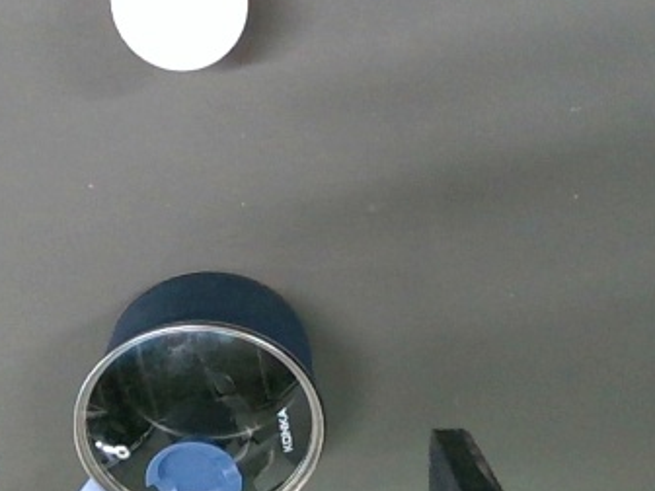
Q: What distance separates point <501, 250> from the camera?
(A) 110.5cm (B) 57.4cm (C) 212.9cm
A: (B)
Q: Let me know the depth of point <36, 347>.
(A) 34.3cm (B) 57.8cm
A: (B)
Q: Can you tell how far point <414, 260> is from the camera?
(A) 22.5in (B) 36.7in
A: (A)
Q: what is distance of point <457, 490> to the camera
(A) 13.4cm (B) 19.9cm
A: (A)
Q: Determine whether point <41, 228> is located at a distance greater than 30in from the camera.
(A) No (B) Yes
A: (A)
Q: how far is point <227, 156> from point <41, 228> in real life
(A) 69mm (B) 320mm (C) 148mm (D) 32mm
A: (C)
